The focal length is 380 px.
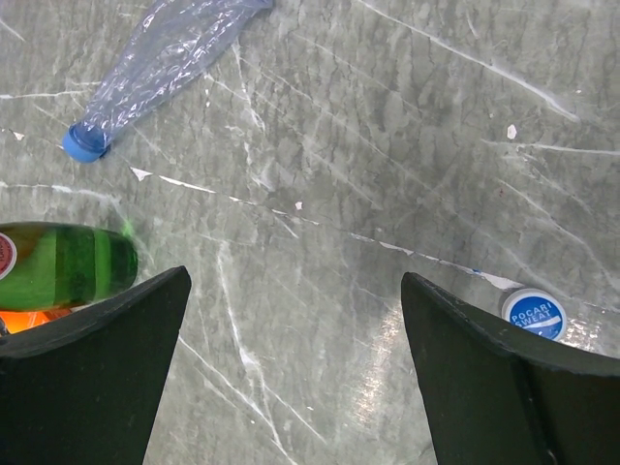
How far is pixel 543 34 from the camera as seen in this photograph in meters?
0.216

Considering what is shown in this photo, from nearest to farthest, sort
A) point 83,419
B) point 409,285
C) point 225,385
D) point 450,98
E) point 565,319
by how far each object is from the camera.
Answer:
point 83,419 < point 409,285 < point 565,319 < point 450,98 < point 225,385

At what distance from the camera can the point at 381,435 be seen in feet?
0.801

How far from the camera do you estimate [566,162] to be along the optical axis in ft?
0.687

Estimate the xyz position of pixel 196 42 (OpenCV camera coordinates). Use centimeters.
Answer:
(-9.6, -16.4, 31.9)

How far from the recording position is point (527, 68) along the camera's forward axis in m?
0.219

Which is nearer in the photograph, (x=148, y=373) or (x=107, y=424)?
(x=107, y=424)

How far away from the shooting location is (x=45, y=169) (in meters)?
0.397

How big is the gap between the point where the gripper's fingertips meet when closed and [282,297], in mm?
132

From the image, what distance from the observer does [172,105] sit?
32.8 cm

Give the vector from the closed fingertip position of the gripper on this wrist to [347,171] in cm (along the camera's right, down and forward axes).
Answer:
(3.2, -6.1, 11.2)

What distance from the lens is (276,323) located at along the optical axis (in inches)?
10.95

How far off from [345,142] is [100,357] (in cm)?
21.0

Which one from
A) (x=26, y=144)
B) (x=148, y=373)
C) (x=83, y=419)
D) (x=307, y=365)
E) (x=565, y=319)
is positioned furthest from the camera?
(x=26, y=144)

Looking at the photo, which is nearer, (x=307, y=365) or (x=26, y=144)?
(x=307, y=365)

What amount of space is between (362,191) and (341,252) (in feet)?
0.144

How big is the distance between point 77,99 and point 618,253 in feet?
1.520

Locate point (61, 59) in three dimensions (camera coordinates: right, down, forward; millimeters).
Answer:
(-260, -184, 394)

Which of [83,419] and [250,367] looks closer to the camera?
[83,419]

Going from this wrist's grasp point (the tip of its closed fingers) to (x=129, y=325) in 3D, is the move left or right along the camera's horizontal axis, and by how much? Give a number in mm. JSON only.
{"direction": "left", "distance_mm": 43}

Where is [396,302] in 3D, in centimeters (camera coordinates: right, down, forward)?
(5.7, 4.4, 24.4)

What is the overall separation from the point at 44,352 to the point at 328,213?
0.682ft

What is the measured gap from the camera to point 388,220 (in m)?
0.248

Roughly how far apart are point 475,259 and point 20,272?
0.955 ft

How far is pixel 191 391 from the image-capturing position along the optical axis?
0.307 meters

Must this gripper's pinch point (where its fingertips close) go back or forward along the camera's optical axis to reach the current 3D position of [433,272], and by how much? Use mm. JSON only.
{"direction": "forward", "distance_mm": 86}

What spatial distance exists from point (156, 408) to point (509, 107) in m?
0.236
